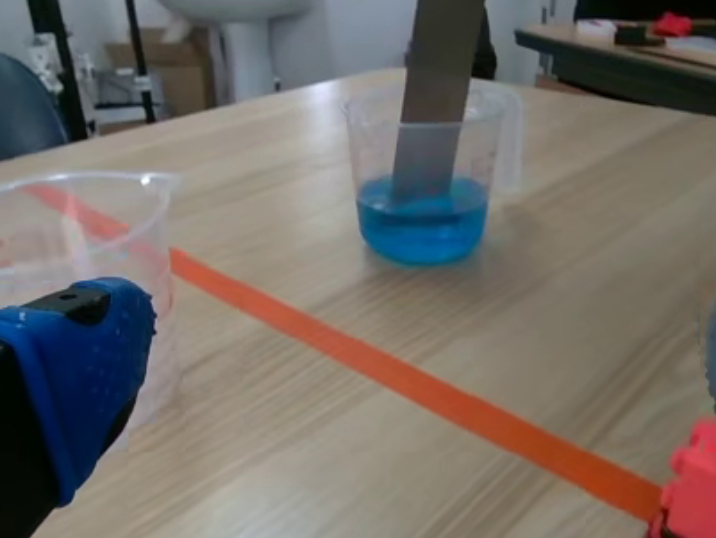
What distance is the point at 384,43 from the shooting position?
2658mm

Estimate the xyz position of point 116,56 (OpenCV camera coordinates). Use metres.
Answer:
(-0.821, -0.721, 2.445)

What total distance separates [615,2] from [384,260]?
39.87 inches

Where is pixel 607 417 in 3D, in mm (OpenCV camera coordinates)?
(103, 61, 285)

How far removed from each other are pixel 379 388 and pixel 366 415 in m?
0.020

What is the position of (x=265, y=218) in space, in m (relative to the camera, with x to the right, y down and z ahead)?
(-0.064, -0.034, 0.487)

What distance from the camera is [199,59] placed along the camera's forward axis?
2605 millimetres

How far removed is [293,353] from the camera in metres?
0.334

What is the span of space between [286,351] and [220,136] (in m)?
0.391

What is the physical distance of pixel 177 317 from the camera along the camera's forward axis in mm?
368

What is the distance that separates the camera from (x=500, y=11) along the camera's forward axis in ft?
8.364

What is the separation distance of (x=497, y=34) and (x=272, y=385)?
250.6 centimetres

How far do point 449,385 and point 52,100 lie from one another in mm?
635

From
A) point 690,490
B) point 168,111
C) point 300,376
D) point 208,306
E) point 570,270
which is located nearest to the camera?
point 690,490

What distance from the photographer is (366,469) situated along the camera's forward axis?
26.0 centimetres

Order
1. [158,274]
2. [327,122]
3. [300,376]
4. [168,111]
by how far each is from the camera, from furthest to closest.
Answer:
[168,111], [327,122], [300,376], [158,274]

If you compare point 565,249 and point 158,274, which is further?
point 565,249

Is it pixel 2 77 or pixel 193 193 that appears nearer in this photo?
pixel 193 193

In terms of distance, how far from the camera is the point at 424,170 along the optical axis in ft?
1.245

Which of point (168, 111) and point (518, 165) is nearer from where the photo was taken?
point (518, 165)

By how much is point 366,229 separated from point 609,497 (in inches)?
8.69

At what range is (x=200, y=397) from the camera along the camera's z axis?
30.3 cm

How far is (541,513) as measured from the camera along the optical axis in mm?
237
